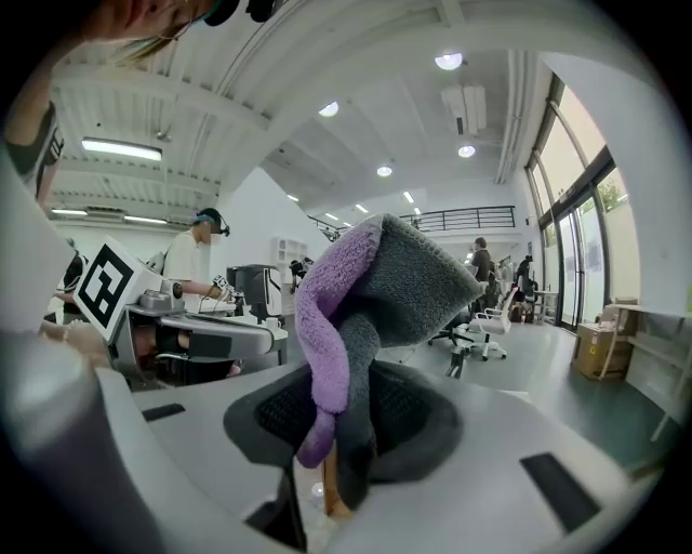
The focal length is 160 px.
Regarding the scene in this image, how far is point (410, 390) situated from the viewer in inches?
2.42

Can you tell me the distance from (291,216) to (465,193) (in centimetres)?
549.1

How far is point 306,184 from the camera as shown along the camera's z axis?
16.915 ft

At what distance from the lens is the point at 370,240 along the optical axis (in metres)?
0.081

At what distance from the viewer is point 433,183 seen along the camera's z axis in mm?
4626

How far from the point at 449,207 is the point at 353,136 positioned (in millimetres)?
3830

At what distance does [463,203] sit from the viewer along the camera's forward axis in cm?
446.3

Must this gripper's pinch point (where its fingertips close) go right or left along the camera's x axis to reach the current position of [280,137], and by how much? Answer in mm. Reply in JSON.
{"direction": "left", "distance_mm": 679}

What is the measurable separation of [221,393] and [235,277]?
284.8cm

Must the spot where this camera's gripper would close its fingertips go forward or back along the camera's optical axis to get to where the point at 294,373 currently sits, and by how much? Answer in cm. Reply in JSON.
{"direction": "back", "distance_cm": 2.7}

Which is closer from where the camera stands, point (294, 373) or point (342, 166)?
point (294, 373)

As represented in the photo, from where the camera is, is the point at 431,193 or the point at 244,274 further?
the point at 431,193

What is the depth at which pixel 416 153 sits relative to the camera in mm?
3879

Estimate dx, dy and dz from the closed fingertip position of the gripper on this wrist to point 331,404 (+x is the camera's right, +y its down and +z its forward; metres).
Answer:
(-0.001, 0.012, -0.034)

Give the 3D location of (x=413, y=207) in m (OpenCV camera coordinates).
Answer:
(2.481, -2.648, 5.493)

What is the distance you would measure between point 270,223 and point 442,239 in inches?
206.34

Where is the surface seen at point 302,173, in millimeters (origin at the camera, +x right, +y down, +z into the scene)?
(-1454, -3456, 4716)

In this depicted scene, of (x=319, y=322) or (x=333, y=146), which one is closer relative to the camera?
(x=319, y=322)

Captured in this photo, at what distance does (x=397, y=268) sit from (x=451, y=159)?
6.016 m

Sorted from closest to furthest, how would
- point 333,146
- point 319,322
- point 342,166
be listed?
point 319,322, point 333,146, point 342,166

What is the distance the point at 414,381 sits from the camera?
0.067m

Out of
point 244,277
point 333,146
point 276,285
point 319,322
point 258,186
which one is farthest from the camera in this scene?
point 333,146

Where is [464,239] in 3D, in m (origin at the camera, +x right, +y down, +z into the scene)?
(3.827, -1.271, 4.543)

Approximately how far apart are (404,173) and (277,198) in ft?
13.570

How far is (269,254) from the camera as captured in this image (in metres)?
3.454

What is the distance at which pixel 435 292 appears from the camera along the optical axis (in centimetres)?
9.3

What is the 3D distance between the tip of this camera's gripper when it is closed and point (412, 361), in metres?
1.886
